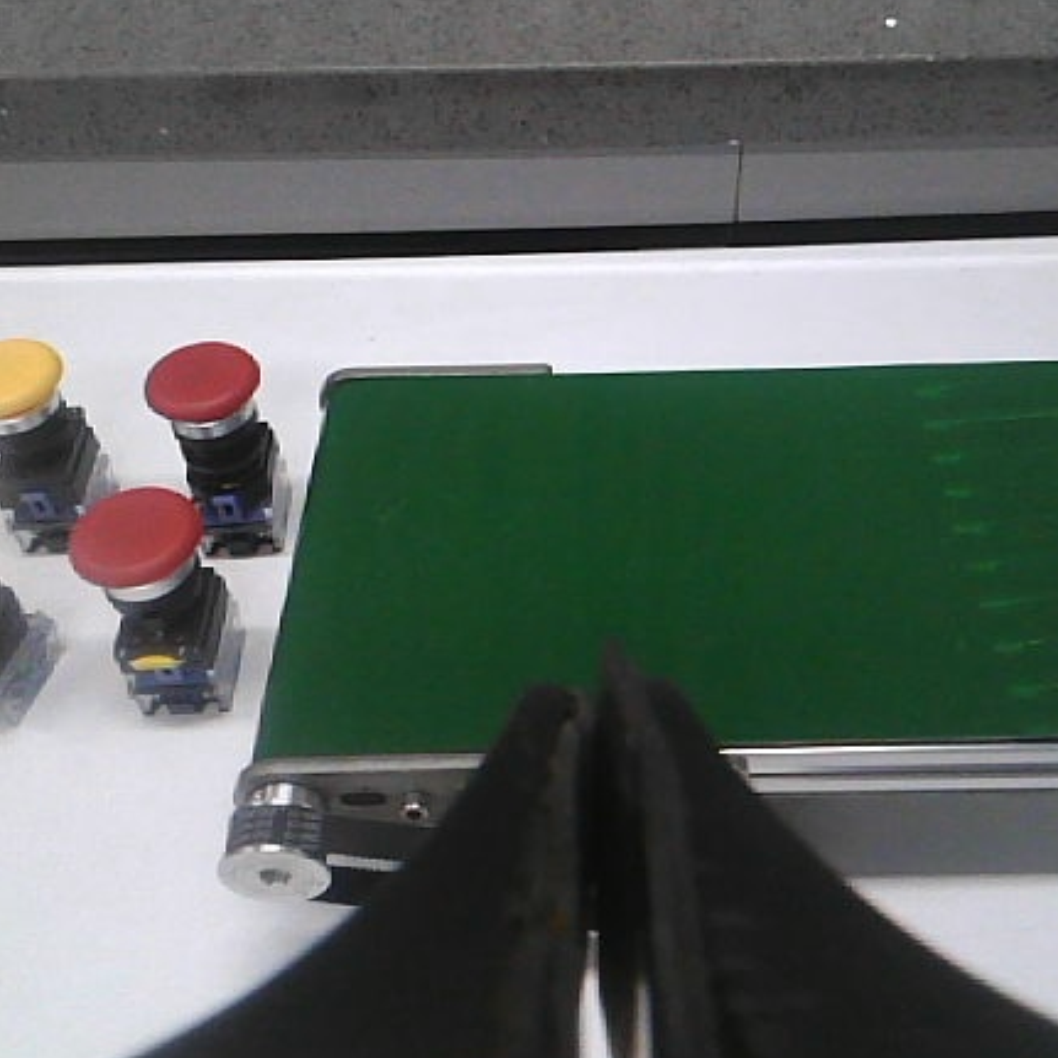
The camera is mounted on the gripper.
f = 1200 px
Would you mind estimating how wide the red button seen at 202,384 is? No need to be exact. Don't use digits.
four centimetres
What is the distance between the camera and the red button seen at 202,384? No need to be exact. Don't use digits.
forty-one centimetres
